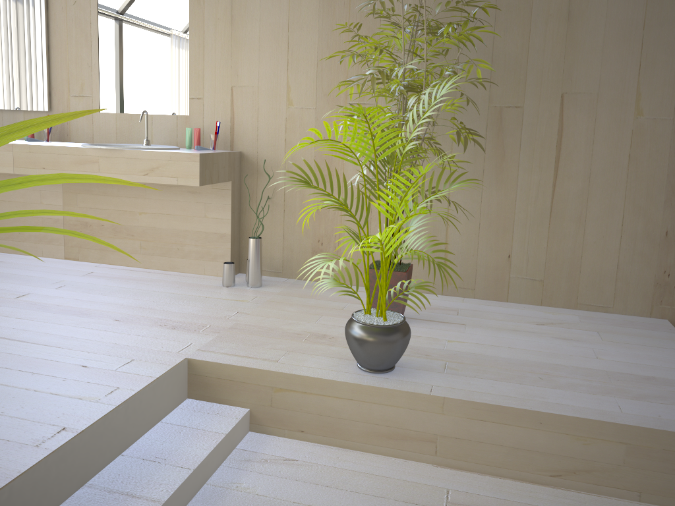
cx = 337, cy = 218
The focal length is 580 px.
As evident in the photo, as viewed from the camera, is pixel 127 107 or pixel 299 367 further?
pixel 127 107

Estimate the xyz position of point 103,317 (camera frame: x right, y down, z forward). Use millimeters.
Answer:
(-1114, 472, 2773)

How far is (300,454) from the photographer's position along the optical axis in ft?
7.04

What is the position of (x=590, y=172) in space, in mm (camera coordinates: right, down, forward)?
(1348, -240, 3102)

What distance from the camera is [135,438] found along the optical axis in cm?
201

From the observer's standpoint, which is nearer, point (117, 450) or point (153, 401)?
point (117, 450)

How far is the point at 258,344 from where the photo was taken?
2.50 meters

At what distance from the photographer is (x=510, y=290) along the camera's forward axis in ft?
10.8

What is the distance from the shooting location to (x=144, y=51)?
12.1 ft

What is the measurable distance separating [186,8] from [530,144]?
2.20m

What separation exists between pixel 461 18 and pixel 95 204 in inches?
99.4

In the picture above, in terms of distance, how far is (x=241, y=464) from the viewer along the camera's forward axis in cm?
207

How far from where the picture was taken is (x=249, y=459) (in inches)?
82.7

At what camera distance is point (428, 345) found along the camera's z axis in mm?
2571

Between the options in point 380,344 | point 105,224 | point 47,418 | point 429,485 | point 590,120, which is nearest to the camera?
point 47,418

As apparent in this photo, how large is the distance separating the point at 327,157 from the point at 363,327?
150 centimetres

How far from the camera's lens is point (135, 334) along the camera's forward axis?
8.41 feet

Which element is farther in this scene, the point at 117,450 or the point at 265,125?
the point at 265,125

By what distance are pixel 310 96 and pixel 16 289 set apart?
195cm

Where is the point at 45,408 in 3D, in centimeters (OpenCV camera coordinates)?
(-93, 61, 187)

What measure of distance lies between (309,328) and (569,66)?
1910mm

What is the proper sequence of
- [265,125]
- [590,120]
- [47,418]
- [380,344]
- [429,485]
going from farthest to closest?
[265,125] > [590,120] > [380,344] > [429,485] > [47,418]

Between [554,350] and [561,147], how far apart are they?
3.71ft
